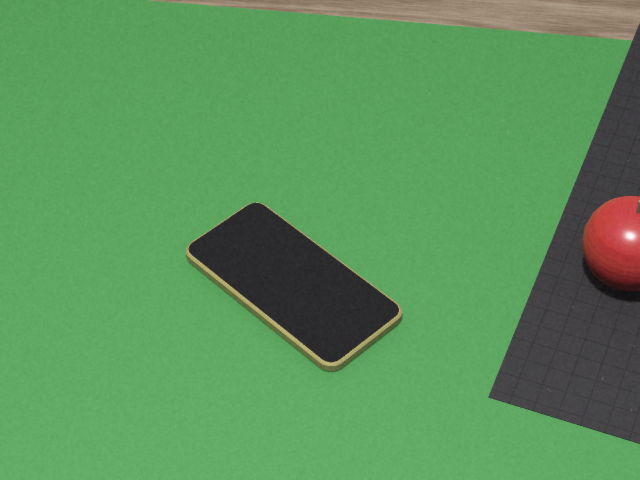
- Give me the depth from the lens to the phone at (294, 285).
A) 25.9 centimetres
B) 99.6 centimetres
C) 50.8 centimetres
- B)
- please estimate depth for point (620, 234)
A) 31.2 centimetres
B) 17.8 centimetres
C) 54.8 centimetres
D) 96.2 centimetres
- D)
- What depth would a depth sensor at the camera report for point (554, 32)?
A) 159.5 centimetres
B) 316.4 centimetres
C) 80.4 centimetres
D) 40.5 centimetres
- A)
